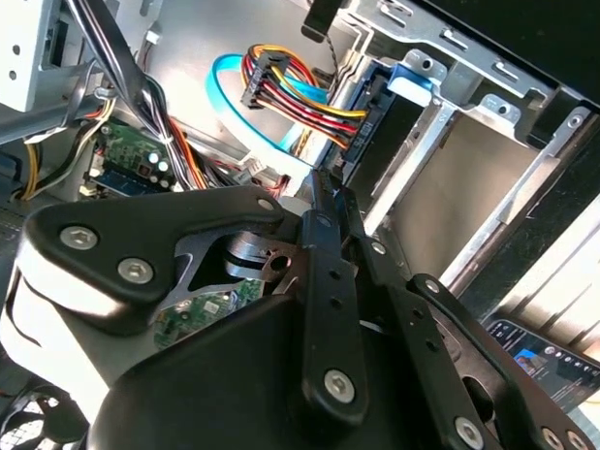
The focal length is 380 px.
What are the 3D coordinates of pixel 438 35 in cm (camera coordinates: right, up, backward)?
(4.8, 6.5, -13.1)

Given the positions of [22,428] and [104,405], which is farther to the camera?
[22,428]

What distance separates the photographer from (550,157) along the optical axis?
0.486 feet

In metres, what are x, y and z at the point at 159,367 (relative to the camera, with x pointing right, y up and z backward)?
(-0.022, -0.023, -0.061)

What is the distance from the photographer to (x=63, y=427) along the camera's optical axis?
313 mm

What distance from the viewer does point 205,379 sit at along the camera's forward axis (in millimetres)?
62

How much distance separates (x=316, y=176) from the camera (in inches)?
6.02

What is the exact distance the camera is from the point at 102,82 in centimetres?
26.2

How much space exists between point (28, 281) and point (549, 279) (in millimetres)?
417

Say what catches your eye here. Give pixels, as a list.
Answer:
- light blue flat cable [220, 96]

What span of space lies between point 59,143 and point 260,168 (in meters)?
0.18

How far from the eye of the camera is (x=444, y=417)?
0.216 ft

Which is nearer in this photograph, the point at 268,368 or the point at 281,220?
the point at 268,368

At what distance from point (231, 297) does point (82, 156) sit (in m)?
0.18

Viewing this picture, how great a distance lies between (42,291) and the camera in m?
0.07

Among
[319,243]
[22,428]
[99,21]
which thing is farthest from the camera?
[22,428]

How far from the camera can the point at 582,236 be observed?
345 mm

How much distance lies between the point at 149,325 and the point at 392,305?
5.5 cm
